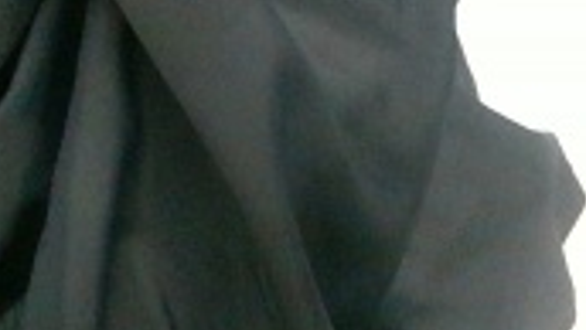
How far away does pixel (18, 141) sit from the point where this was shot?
From the viewpoint of this photo, pixel (18, 141) is 113 mm away.
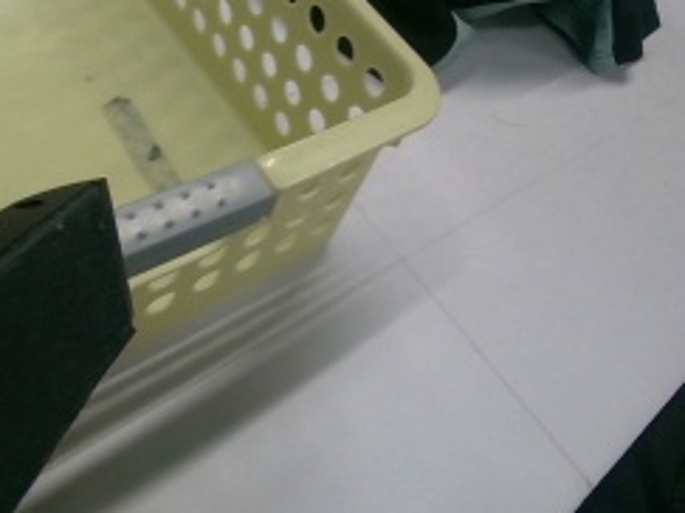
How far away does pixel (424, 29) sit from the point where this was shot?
From the viewpoint of this photo, pixel (424, 29) is 278 mm away.
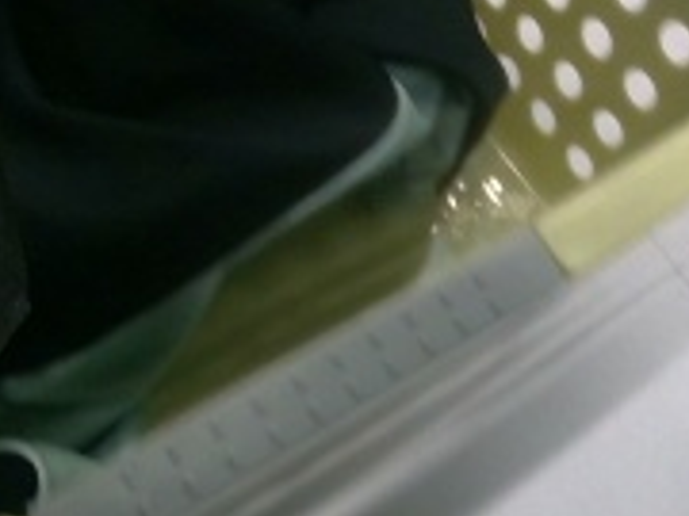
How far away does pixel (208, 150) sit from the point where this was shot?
From the viewpoint of this photo, pixel (208, 150) is 131 mm away.
